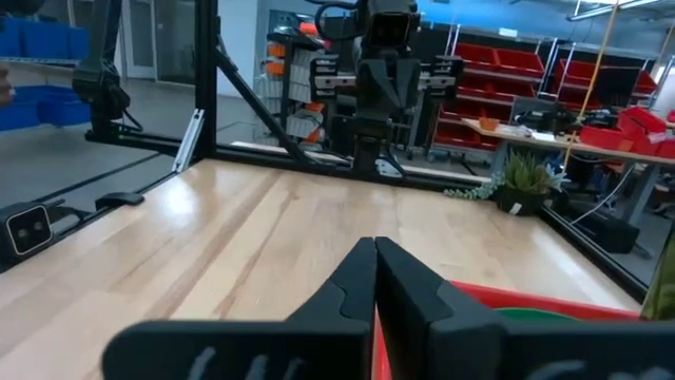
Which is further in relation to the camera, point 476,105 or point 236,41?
point 236,41

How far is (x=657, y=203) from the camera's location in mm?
3381

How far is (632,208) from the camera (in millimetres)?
2881

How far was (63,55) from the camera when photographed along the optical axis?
8.648 feet

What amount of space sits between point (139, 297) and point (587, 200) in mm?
3983

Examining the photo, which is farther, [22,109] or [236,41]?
[236,41]

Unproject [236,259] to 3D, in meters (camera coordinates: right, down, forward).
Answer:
(-0.125, 0.083, 0.416)

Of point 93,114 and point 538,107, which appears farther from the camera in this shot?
point 538,107

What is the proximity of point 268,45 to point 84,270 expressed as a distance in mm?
2588

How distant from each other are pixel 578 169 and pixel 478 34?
177.8cm

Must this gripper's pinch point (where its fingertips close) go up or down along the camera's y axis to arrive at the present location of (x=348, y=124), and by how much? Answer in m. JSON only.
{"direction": "up", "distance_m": 0.161}

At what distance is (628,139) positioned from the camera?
2.441 m

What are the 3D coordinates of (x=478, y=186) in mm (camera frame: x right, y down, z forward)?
(316, -10, 768)

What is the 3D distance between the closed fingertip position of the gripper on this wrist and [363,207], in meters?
0.516

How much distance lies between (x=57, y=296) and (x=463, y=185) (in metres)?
0.715

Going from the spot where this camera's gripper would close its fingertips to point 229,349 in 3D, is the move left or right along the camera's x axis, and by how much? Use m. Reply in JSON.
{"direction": "left", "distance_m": 0.022}

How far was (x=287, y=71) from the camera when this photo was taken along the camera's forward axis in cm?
259.7

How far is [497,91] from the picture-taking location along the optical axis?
12.105 feet

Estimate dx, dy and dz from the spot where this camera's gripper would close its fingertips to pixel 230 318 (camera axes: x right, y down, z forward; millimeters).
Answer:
(-113, 102, 212)

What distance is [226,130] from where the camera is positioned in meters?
3.335

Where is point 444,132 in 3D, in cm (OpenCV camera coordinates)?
(113.9, -62.8, 365.0)

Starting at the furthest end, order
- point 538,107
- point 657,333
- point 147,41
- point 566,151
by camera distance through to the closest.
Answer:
point 147,41
point 538,107
point 566,151
point 657,333

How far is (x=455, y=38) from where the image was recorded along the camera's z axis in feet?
12.021

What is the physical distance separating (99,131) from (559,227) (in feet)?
3.224

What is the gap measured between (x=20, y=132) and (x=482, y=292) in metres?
4.121

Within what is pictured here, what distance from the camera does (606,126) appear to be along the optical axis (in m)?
2.700

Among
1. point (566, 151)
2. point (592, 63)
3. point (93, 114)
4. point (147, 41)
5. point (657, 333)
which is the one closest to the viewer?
point (657, 333)
